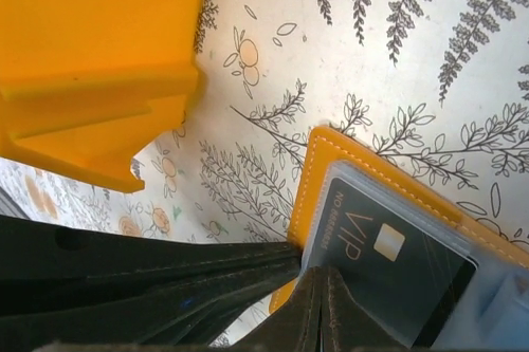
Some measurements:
- In image coordinates, must the fern-printed table cover located at (503, 80) move up or down to reach the black credit card located at (408, 280)?
- down
- I'm trying to figure out the layout here. Is the fern-printed table cover located at (503, 80) on the left or the right of the black credit card located at (408, 280) in the photo?
- right
- quick one: does the fern-printed table cover located at (503, 80) move right or left to get to the yellow plastic bin located at (91, 70)?
- left
- In the frame, which way do you look from the black credit card located at (408, 280) to find the yellow plastic bin located at (91, 70): down or up?
- up
